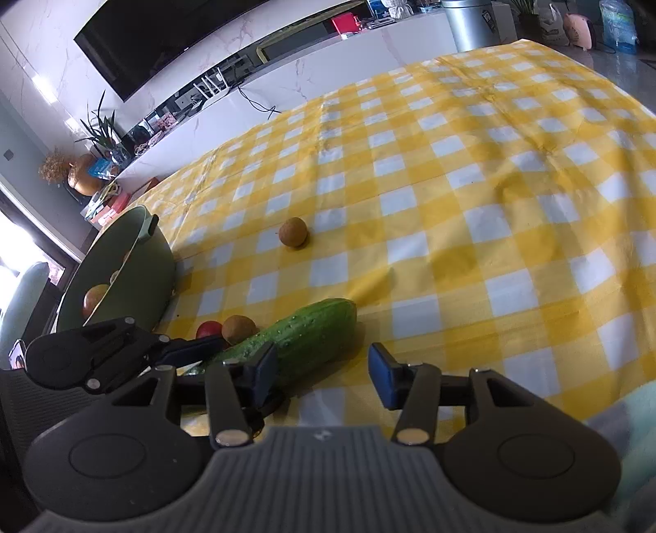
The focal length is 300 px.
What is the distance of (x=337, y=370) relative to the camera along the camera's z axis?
189mm

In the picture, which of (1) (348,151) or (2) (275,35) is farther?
(2) (275,35)

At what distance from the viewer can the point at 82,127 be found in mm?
1616

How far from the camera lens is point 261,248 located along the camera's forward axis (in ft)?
0.968

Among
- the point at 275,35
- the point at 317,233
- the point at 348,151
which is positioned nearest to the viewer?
the point at 317,233

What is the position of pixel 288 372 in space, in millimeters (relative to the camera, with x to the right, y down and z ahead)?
(-19, 53, 162)

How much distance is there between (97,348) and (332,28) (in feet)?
6.459

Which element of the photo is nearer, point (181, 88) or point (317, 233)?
point (317, 233)

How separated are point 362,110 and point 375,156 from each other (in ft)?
0.431

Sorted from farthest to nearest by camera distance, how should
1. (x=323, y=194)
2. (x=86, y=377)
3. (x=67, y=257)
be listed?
(x=67, y=257)
(x=323, y=194)
(x=86, y=377)

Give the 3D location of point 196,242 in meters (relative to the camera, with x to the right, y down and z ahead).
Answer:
(-0.160, -0.043, 0.365)

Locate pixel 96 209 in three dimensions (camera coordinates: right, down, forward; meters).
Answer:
(-1.688, -0.495, 1.795)

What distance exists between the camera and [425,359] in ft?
0.549

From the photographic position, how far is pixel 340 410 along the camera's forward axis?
173 mm

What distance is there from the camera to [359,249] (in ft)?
0.782

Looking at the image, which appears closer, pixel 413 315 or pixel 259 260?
pixel 413 315

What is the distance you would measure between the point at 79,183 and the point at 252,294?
2502 mm

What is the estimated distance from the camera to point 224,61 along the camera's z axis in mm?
1501

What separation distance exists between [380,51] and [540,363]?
168.8cm

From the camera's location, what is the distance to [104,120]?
63.17 inches

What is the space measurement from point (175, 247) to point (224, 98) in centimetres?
150.4

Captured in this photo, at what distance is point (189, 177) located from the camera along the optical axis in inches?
20.95

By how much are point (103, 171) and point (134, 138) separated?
1.161ft
